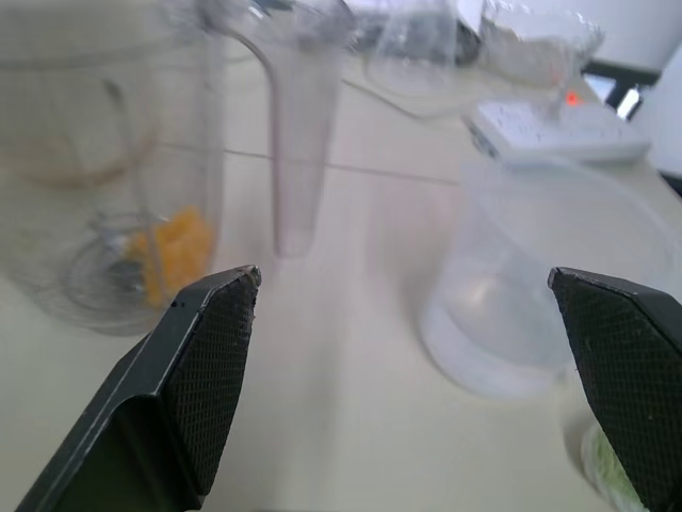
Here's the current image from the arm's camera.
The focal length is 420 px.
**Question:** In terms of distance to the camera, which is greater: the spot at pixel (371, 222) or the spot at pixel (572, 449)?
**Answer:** The spot at pixel (371, 222)

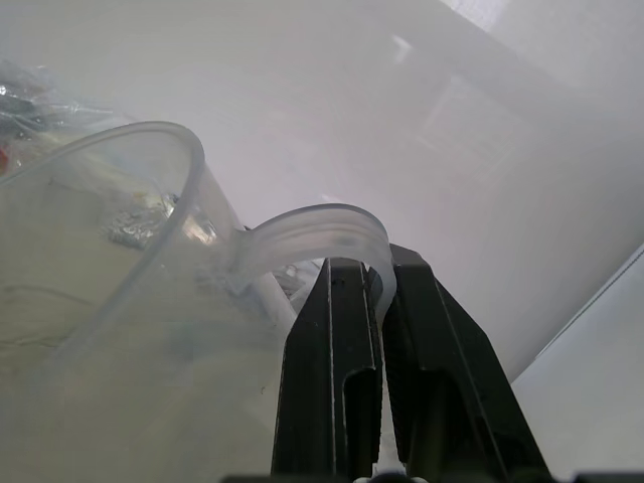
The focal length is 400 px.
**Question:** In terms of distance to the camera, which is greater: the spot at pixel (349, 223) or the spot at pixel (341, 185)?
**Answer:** The spot at pixel (341, 185)

